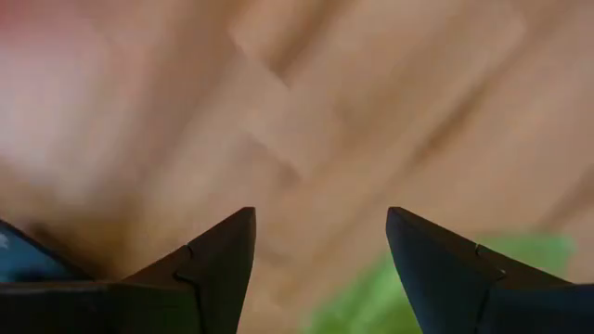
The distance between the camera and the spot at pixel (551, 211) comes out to 0.201 metres.
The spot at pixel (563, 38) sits 0.169 metres from the camera.
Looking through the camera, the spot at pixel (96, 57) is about 0.189 metres away.
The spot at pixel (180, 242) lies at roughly 0.228 metres from the camera.
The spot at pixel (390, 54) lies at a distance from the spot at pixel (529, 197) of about 0.134 metres.
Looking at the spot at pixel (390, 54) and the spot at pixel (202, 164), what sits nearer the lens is the spot at pixel (390, 54).
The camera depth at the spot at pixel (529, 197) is 0.199 metres.
